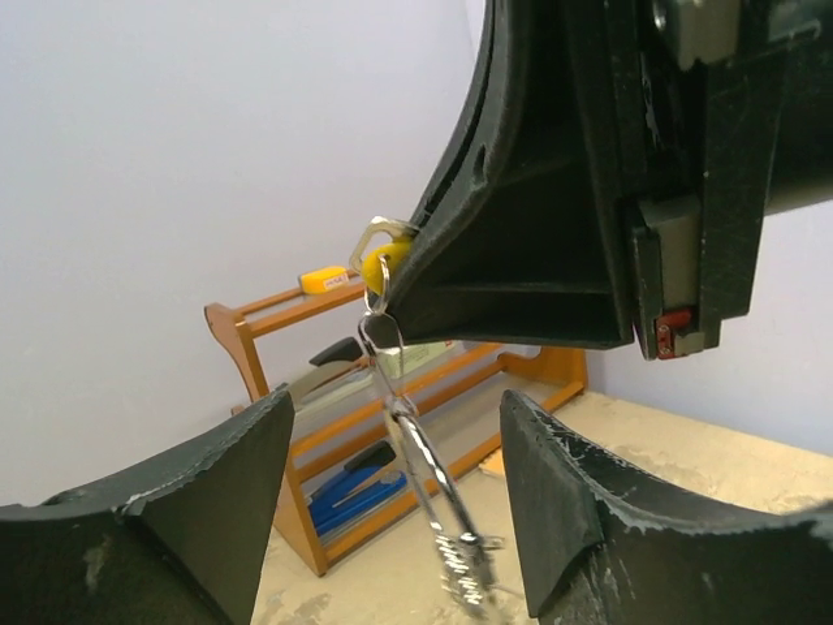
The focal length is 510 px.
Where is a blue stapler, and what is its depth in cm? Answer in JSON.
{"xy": [336, 501], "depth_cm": 62.5}
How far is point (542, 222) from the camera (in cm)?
12.3
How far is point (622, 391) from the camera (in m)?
0.817
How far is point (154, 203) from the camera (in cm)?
59.0
